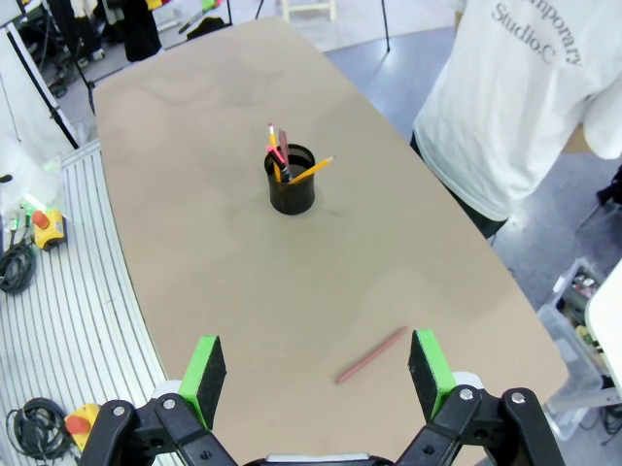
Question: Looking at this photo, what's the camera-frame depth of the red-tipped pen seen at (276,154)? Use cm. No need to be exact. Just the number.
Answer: 55

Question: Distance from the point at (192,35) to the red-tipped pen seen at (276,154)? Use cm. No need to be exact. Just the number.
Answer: 203

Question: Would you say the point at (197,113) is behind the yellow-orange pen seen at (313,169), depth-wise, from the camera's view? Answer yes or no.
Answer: Yes

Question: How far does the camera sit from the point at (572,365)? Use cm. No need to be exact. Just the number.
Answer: 129

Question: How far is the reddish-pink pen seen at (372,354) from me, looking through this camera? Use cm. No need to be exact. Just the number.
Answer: 52

